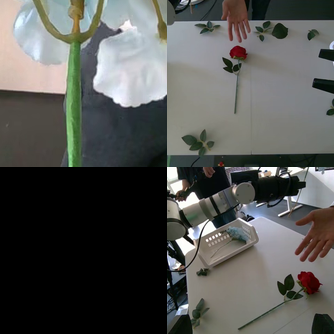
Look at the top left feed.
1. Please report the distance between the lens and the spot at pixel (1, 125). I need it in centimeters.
174.1
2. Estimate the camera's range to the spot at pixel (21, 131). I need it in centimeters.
171.8
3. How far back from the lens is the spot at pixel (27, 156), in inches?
61.9
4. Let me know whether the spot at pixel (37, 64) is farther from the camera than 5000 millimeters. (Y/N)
N
